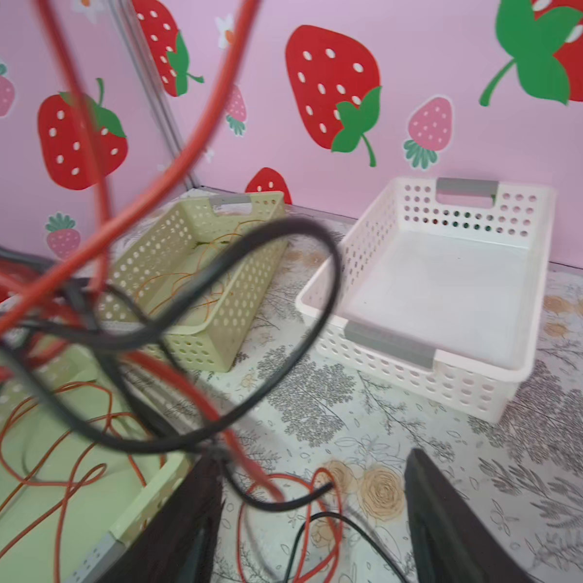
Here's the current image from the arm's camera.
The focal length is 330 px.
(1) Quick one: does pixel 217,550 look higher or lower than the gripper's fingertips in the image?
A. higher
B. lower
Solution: B
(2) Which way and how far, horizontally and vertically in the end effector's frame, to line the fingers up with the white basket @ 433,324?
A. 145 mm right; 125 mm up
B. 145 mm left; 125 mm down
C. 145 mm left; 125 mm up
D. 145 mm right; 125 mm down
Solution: D
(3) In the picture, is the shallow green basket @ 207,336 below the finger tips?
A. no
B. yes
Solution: A
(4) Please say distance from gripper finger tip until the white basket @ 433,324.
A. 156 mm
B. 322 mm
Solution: B
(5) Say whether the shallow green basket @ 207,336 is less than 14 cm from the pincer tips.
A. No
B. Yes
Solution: A
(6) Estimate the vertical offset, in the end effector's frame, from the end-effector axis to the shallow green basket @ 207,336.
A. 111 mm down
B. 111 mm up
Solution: A
